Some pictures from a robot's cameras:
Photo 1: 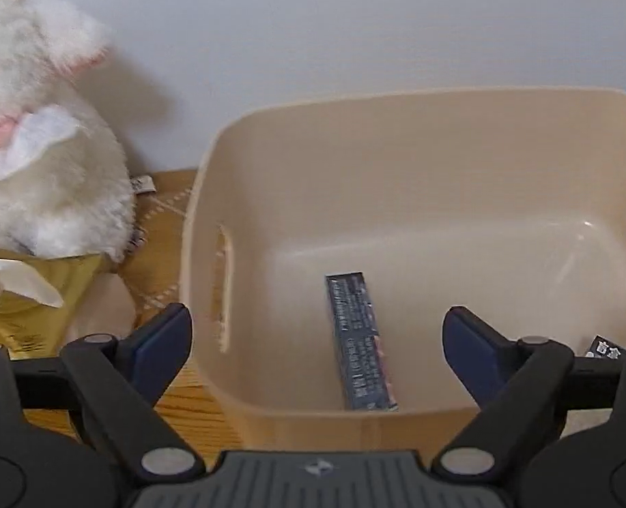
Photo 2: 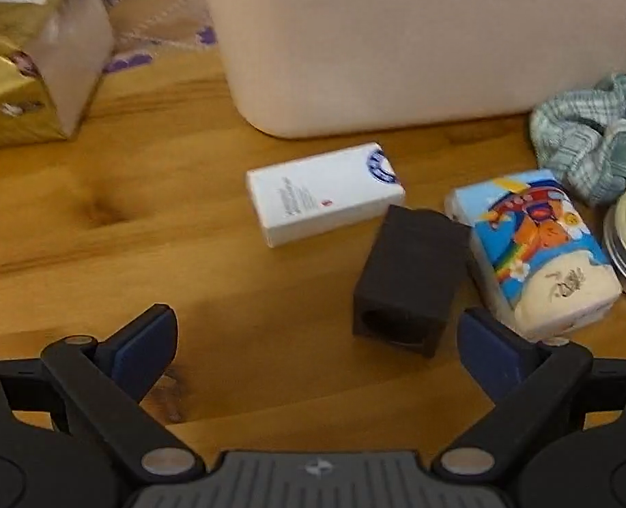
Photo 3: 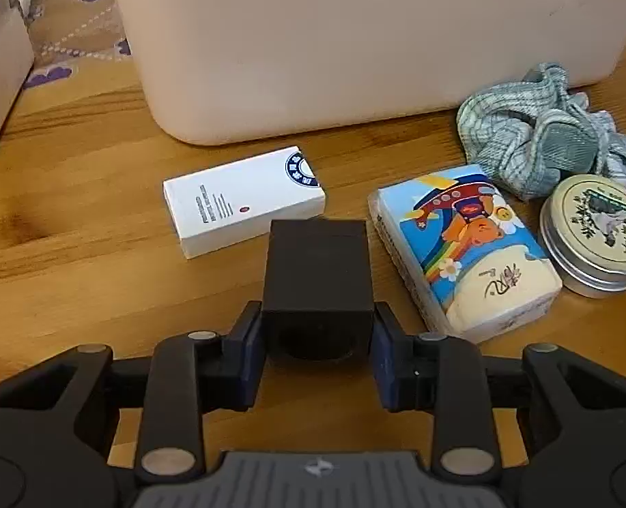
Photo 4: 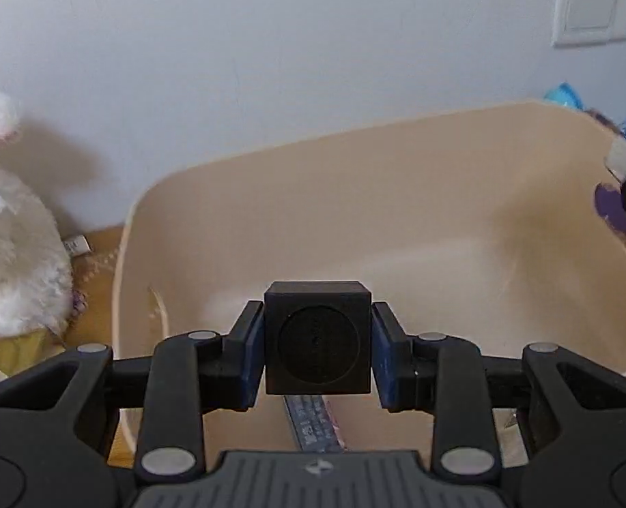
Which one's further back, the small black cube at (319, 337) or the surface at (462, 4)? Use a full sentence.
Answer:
In terms of distance to the camera, between the small black cube at (319, 337) and the surface at (462, 4) the larger belongs to the surface at (462, 4).
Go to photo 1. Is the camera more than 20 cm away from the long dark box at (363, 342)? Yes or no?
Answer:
yes
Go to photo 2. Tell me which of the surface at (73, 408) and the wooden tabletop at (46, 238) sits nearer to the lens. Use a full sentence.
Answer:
When the surface at (73, 408) and the wooden tabletop at (46, 238) are compared by distance to the camera, the closer is the surface at (73, 408).
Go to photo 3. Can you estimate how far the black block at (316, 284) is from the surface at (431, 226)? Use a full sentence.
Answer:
A straight line from the surface at (431, 226) to the black block at (316, 284) would be 5.7 cm long.
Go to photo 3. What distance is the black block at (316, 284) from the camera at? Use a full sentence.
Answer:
The black block at (316, 284) has a depth from the camera of 14.5 cm.
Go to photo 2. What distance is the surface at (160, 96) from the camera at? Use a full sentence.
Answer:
Relative to the camera, the surface at (160, 96) sits at a depth of 27.4 cm.
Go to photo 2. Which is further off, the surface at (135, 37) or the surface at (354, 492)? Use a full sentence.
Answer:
Checking the surface at (135, 37) against the surface at (354, 492), the farther from the camera turns out to be the surface at (135, 37).
